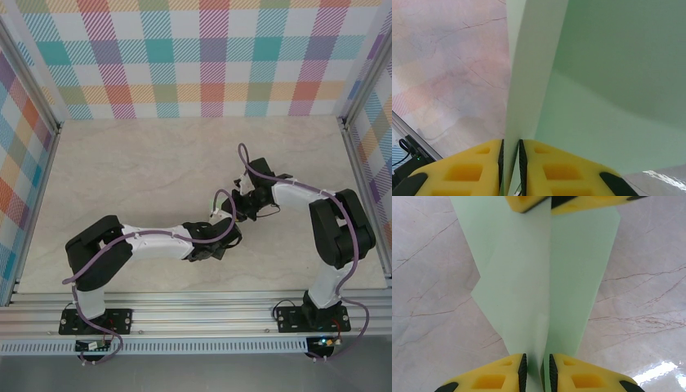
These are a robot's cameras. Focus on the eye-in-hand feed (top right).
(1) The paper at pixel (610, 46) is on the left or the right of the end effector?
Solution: right
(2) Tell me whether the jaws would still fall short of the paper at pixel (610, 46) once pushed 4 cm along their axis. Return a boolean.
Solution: false
